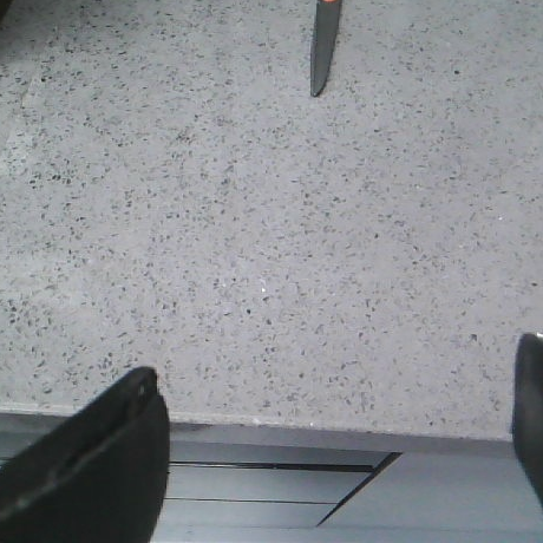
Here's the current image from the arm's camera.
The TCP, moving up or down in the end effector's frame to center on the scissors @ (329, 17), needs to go 3 inches up.
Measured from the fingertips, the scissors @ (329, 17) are 12 inches away.
